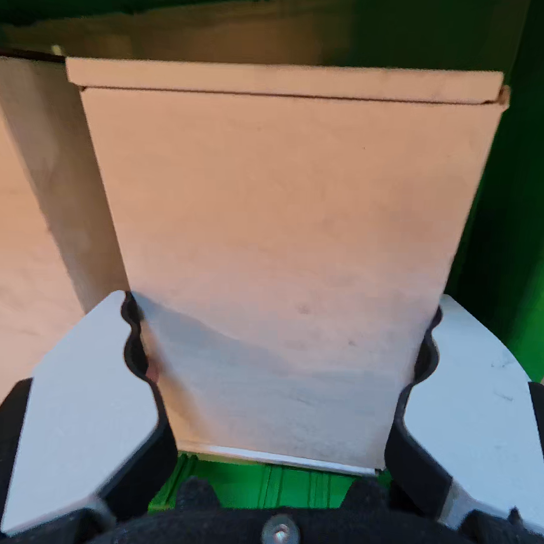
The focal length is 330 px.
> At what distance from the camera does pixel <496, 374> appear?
0.080 m
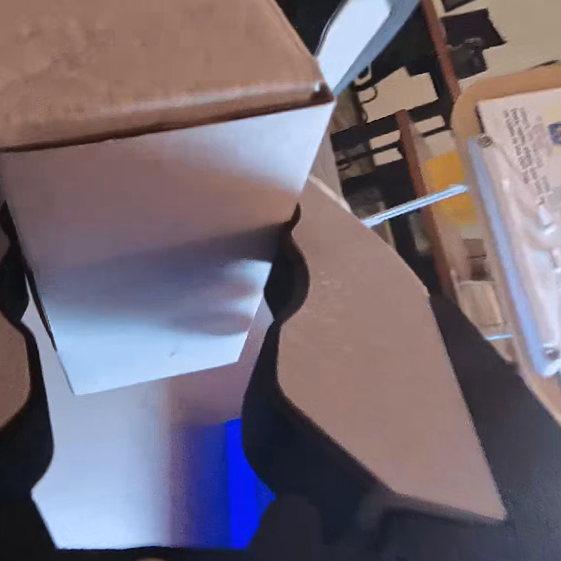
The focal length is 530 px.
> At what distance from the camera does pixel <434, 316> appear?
0.096 m
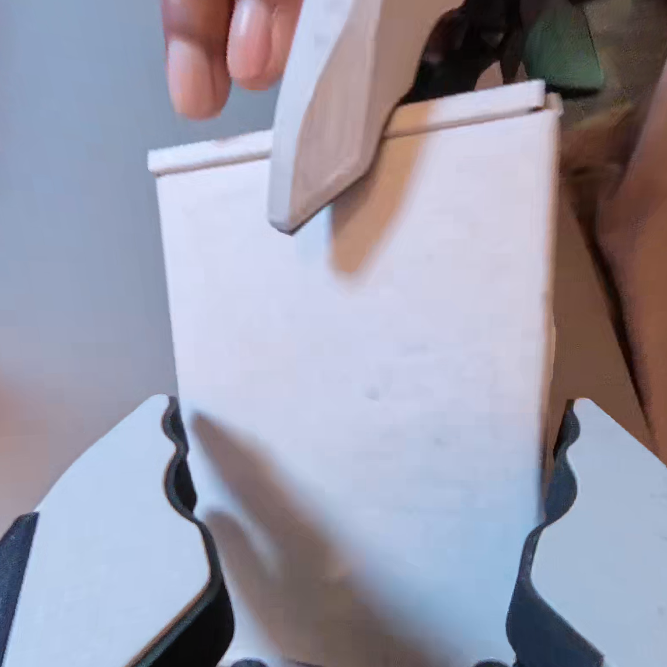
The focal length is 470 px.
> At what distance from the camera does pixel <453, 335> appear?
0.112 m
